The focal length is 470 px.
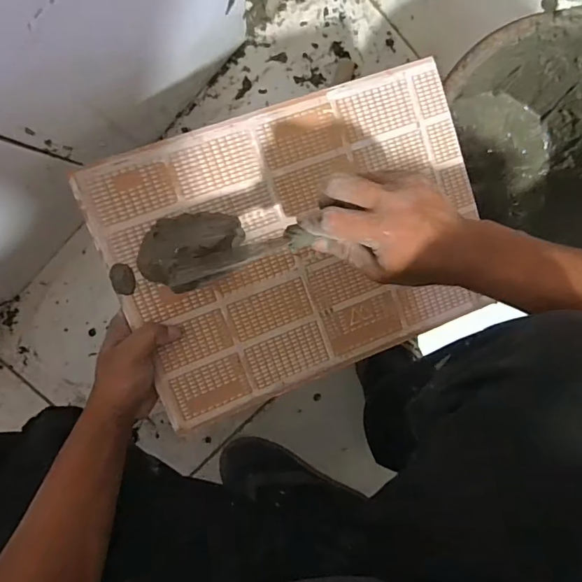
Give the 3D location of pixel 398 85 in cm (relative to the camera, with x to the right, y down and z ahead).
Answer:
(10.1, -19.2, 43.7)

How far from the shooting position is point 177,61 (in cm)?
47.6

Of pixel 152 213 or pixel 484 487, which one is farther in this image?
pixel 152 213

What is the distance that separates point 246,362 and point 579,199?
1.562ft

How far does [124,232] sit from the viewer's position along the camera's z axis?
397 mm

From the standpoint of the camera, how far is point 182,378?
0.417m

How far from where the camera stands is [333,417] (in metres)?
0.737

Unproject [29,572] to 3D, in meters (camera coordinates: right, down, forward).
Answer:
(-0.183, 0.197, 0.326)

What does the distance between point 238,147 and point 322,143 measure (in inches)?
3.03

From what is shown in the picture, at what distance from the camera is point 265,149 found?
1.361ft

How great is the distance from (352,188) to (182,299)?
0.608 ft

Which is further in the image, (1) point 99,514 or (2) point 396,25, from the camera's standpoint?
(2) point 396,25

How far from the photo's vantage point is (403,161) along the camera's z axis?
445 millimetres

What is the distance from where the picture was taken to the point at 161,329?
1.279ft

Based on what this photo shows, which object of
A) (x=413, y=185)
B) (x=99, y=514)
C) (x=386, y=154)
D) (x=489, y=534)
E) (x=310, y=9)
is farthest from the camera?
(x=310, y=9)

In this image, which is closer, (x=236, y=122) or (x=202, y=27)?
(x=236, y=122)

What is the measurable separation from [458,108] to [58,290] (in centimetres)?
58.5

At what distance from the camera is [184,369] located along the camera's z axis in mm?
417

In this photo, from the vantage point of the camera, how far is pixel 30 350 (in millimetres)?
657

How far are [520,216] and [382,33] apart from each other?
0.310 metres

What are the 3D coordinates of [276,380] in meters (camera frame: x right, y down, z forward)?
(-0.013, 0.084, 0.437)

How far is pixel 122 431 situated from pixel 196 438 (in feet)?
0.981

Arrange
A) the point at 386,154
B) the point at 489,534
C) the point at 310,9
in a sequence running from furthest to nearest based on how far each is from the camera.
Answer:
the point at 310,9
the point at 386,154
the point at 489,534
